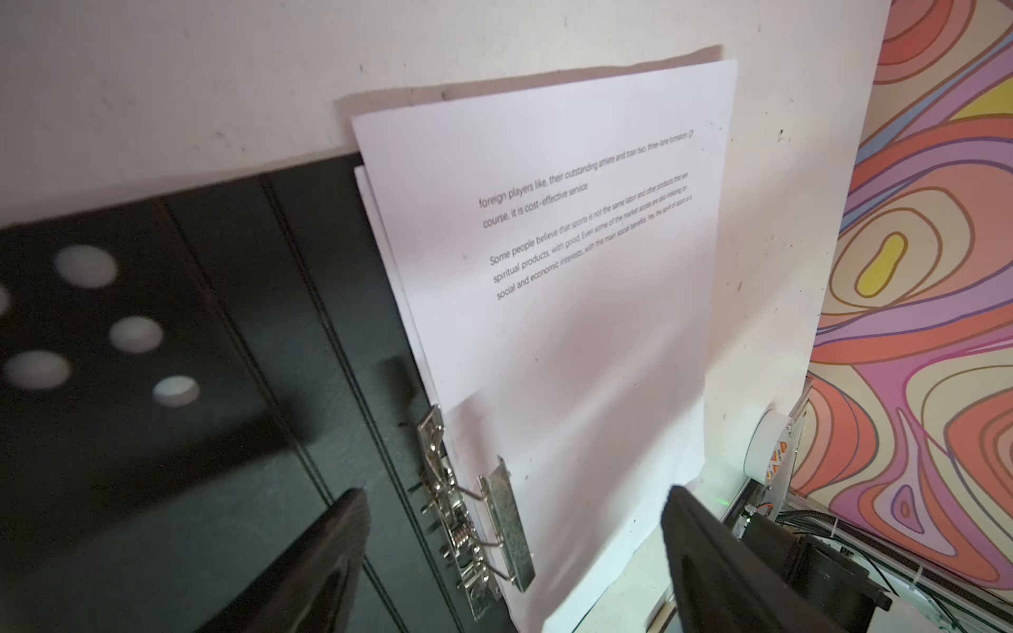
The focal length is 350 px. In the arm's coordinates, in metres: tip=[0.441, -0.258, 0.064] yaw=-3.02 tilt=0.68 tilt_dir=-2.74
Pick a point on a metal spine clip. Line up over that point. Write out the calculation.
Metal spine clip: pixel (466, 548)
Spot straight below the gripper: (428, 433)
Offset right in the picture ≈ 0.015 m
Offset up in the picture ≈ -0.062 m
Picture right, in the arm's axes = (cos(yaw), sin(yaw)) = (cos(-3.02), sin(-3.02)) = (-0.993, -0.121)
Picture up, in the arm's axes = (-sin(yaw), cos(yaw)) = (0.121, -0.993)
Move = offset right × picture right + offset up × picture up = 0.015 × (-0.993, -0.121) + (-0.062) × (0.121, -0.993) = (-0.022, 0.060) m
New position = tip + move = (0.441, -0.258) + (-0.022, 0.060) = (0.419, -0.198) m
Distance to move = √((-0.022)² + 0.060²) = 0.064 m
Lined up before the move (within 0.02 m)? 0.064 ≥ 0.02, so no
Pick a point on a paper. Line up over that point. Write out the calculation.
Paper: pixel (546, 194)
Spot straight below the gripper: (428, 433)
Offset right in the picture ≈ 0.056 m
Offset up in the picture ≈ 0.077 m
Picture right, in the arm's axes = (cos(yaw), sin(yaw)) = (cos(-3.02), sin(-3.02)) = (-0.993, -0.121)
Picture up, in the arm's axes = (-sin(yaw), cos(yaw)) = (0.121, -0.993)
Move = offset right × picture right + offset up × picture up = 0.056 × (-0.993, -0.121) + 0.077 × (0.121, -0.993) = (-0.046, -0.083) m
New position = tip + move = (0.441, -0.258) + (-0.046, -0.083) = (0.395, -0.341) m
Distance to move = √((-0.046)² + (-0.083)²) = 0.095 m
Lined up before the move (within 0.02 m)? 0.095 ≥ 0.02, so no
